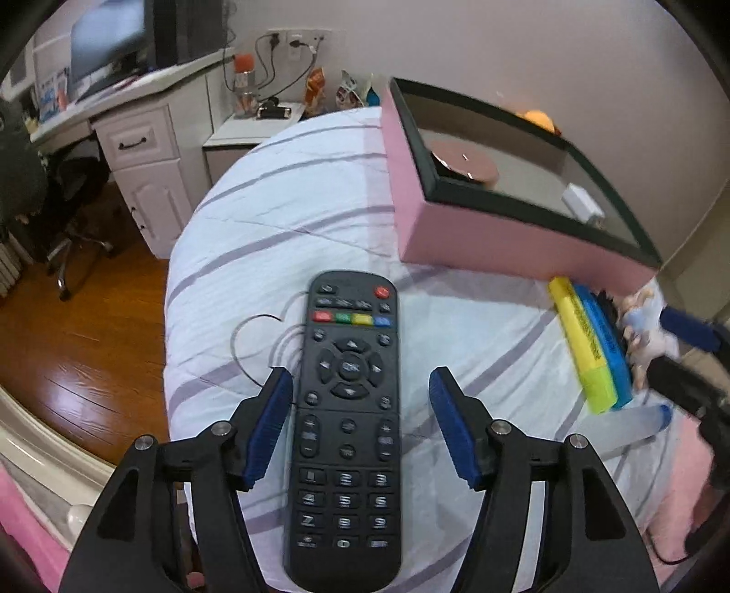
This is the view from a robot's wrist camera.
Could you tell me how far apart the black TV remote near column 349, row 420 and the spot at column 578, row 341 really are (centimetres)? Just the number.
15.5
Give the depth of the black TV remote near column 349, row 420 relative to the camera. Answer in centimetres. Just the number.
10.3
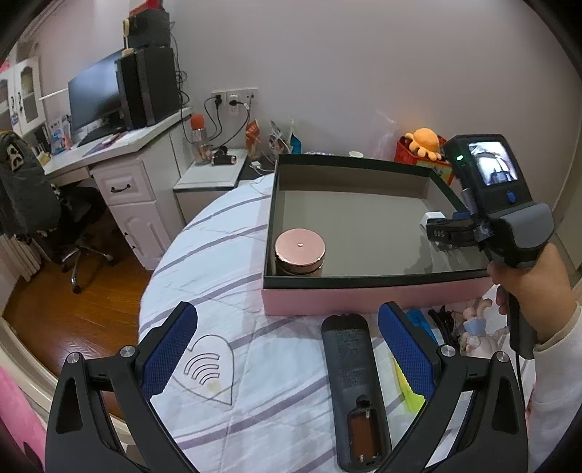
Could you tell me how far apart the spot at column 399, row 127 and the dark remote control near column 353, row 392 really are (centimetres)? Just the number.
126.9
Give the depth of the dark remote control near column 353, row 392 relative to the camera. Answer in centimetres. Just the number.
13.8
